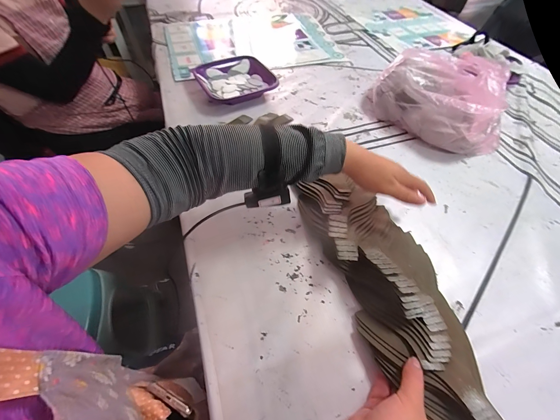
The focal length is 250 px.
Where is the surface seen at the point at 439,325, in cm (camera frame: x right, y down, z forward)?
(20.3, 14.8, 31.7)

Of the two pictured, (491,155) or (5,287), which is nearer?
(5,287)

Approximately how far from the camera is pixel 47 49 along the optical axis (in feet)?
2.149

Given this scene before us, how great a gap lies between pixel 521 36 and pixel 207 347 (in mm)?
2412

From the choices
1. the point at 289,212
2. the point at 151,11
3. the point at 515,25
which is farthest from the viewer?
the point at 515,25

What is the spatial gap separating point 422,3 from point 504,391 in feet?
5.419

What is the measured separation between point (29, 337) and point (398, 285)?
1.200 ft

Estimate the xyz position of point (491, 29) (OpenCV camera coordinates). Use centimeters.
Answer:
(138.6, -118.6, 163.3)

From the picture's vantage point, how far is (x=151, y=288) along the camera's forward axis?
44.32 inches

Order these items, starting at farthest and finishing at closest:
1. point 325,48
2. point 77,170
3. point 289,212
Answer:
point 325,48, point 289,212, point 77,170

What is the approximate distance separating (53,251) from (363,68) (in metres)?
0.890

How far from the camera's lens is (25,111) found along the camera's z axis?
0.725m

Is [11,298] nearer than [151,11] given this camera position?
Yes

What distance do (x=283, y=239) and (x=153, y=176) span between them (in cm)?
23.1

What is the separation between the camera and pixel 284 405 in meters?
0.297

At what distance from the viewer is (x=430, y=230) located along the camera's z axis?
17.77 inches

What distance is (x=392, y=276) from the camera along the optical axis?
327 millimetres

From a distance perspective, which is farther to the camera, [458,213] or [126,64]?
[126,64]

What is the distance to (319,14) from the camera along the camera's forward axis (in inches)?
42.12

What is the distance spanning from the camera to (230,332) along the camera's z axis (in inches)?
13.44

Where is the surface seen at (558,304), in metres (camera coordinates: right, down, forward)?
(0.422, 0.144, 0.378)

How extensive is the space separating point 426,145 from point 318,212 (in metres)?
0.351

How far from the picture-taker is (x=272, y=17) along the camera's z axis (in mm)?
1100
